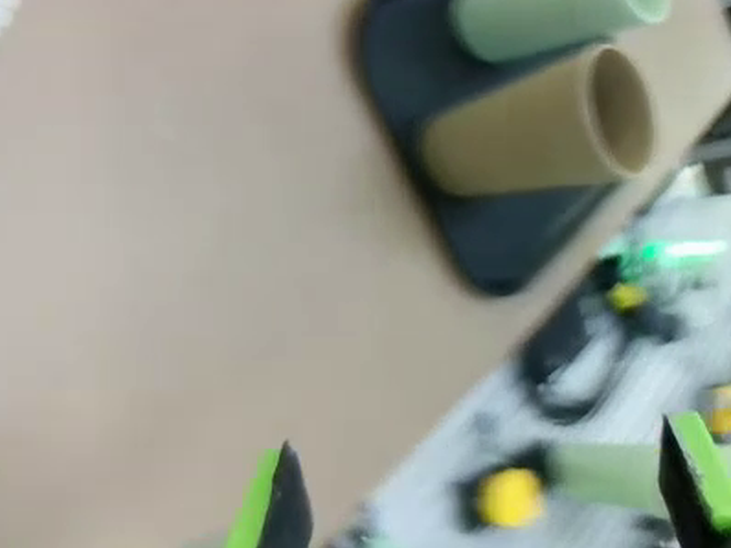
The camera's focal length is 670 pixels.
**How long is the tan cup located at (572, 124) physically, in m? A rough figure will do.**
approximately 0.16 m

**What's the grasp width for the tan cup located at (572, 124), in m? A rough figure will do.**
approximately 0.07 m

**Depth estimate for the tan cup located at (572, 124), please. Answer in m. A rough figure will do.**
approximately 0.39 m

